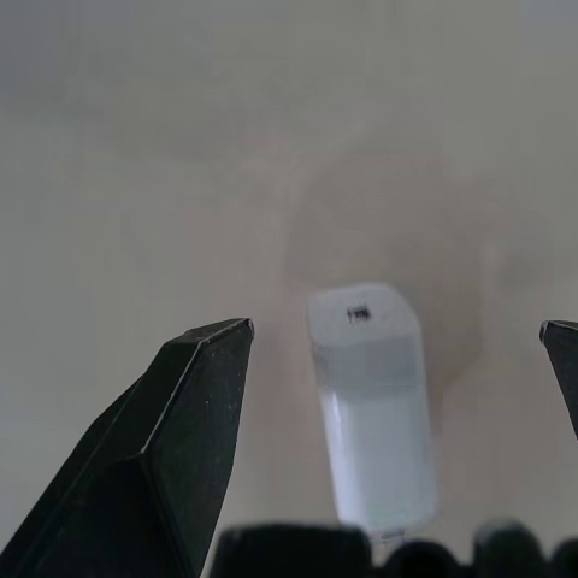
Quick one: is the white charger under 0.044m wide? Reply YES or NO. YES
distance from camera to the white charger? 0.108m
What length does the white charger have? 0.060m
